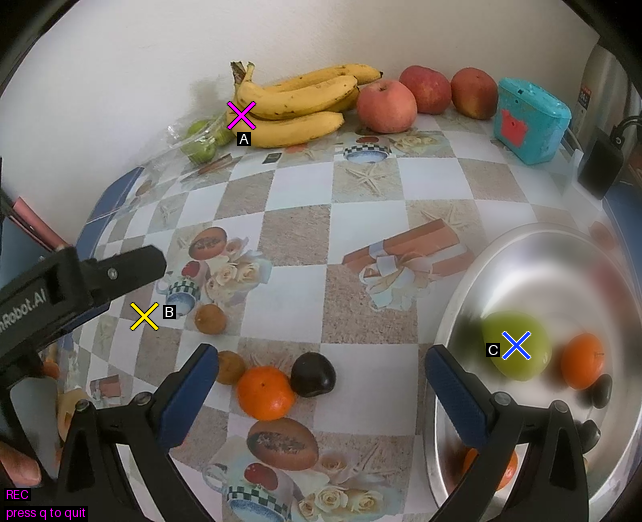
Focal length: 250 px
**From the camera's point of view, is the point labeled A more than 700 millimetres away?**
nope

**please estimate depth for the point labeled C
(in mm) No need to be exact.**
roughly 104 millimetres

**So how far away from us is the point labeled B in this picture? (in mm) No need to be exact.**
roughly 222 millimetres

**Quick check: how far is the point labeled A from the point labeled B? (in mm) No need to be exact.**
roughly 284 millimetres

